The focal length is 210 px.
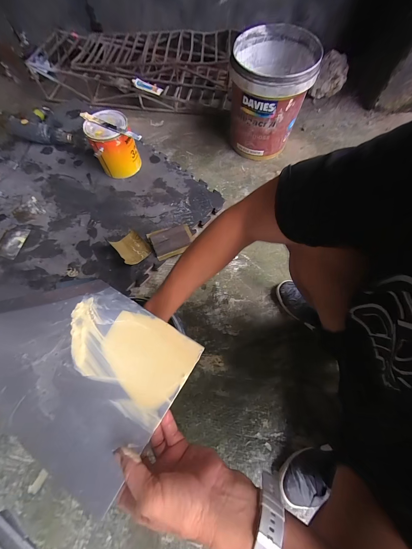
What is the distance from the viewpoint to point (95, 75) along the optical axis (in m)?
1.009

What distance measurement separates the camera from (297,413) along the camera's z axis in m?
0.597

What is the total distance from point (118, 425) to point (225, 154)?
102.8 cm

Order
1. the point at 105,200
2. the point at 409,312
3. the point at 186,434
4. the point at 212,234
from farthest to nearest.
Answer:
the point at 105,200, the point at 186,434, the point at 212,234, the point at 409,312

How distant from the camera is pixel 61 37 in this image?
1.134 metres

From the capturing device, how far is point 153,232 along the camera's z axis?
780 mm

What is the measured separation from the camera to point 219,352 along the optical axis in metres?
0.652

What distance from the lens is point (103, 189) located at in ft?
2.848

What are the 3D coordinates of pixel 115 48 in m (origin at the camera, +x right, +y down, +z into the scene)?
(-0.482, -1.210, 1.145)

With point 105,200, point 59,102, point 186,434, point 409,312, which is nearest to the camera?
point 409,312

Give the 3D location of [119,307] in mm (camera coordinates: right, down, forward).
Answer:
(-135, 53, 337)

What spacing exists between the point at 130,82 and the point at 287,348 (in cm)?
137.2

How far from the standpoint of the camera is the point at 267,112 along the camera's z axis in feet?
2.502

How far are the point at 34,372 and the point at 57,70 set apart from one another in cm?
143.0

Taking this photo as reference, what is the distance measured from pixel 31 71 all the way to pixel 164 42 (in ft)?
2.259

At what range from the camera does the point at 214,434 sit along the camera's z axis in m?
0.572

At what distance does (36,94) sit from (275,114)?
4.178 feet

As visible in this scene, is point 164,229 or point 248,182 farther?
point 248,182

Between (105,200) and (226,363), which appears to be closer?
(226,363)

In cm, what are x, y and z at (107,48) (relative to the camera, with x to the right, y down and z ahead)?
(-53.6, -123.2, 116.6)

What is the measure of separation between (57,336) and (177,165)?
0.824 metres

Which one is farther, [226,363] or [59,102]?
[59,102]

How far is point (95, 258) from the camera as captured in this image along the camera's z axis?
0.746m
